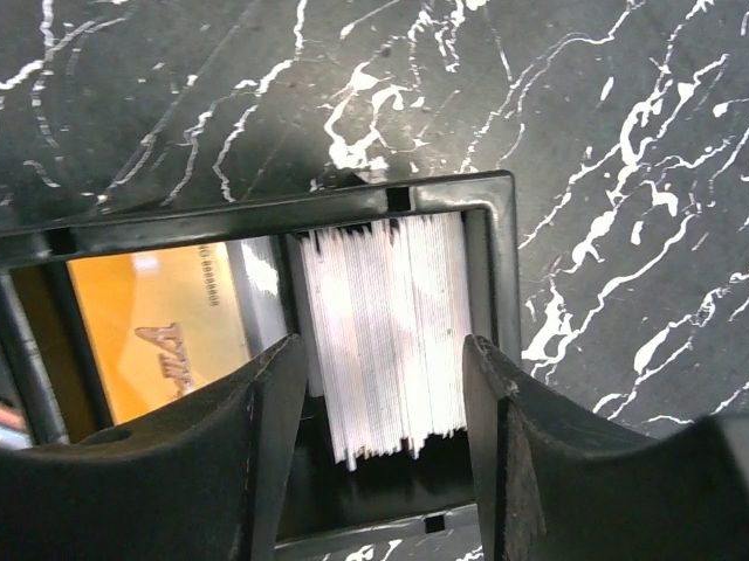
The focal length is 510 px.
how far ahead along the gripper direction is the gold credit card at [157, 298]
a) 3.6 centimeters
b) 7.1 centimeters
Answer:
a)
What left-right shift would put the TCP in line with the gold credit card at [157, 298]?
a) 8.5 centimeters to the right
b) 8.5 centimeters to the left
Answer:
b)
